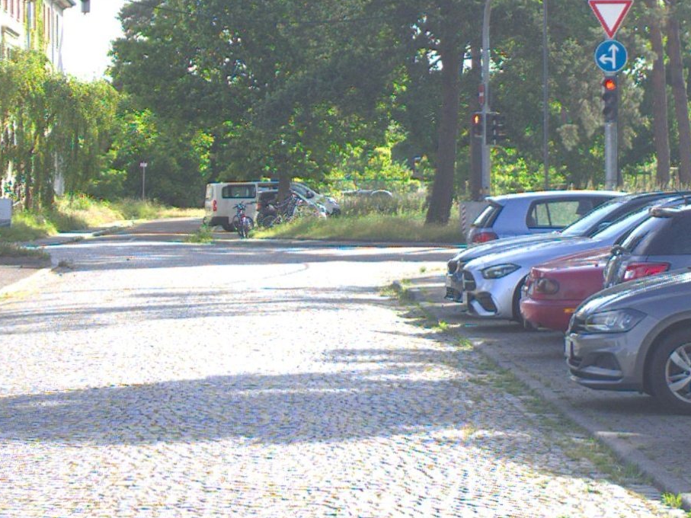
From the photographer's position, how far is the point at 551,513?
1265cm

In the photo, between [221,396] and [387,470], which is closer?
[387,470]

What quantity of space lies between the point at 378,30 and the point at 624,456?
59305 millimetres

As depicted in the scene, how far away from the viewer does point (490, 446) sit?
15938 millimetres

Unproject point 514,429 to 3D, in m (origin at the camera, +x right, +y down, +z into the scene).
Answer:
(1.10, 1.10, 17.06)

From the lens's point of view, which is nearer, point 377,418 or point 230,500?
point 230,500

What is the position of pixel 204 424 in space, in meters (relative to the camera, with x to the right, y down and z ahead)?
(-0.90, 1.06, 16.73)

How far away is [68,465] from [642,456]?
11.9ft

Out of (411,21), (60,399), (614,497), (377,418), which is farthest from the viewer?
(411,21)

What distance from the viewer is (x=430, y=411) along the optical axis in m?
18.2

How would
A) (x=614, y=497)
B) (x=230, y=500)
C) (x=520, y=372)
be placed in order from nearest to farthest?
(x=230, y=500)
(x=614, y=497)
(x=520, y=372)

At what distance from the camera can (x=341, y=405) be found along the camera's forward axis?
18459mm

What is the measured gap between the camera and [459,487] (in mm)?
13482

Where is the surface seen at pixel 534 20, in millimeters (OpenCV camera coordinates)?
(5265, -6603, 72921)

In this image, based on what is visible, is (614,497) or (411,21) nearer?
(614,497)

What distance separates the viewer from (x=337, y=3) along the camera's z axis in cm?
7624

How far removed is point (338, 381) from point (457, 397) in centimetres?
161

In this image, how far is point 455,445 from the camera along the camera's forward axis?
1595 centimetres

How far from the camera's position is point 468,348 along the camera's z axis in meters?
26.2

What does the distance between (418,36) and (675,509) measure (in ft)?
209

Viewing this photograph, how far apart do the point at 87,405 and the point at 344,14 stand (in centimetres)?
5981

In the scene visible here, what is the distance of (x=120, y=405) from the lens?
59.0 feet

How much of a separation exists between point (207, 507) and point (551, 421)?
20.0ft
